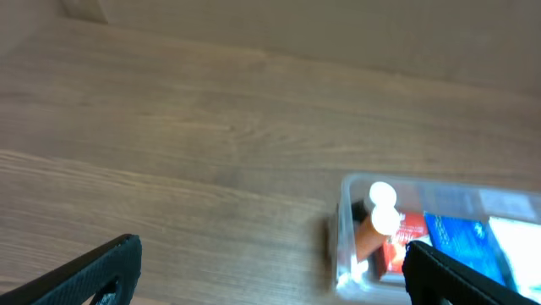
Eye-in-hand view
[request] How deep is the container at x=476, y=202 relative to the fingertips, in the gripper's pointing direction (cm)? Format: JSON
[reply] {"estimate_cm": 21.9}
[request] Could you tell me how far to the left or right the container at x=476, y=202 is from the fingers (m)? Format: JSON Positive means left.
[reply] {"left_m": -0.266}
